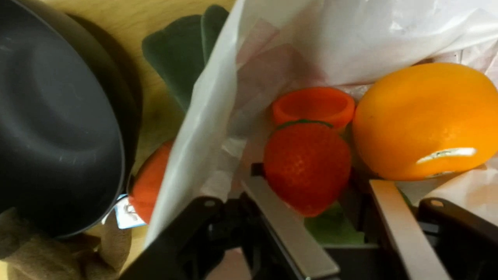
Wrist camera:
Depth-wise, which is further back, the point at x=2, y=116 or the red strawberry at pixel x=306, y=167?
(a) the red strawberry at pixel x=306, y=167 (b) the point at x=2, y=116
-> (b)
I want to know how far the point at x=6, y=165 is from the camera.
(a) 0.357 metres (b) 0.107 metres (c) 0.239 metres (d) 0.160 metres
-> (c)
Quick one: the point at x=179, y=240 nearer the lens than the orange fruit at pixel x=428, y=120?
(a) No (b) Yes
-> (b)
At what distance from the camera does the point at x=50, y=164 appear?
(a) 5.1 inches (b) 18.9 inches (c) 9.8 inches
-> (c)
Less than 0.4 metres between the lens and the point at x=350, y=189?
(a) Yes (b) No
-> (a)
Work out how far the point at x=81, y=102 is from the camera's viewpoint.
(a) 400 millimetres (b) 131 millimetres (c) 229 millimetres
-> (c)
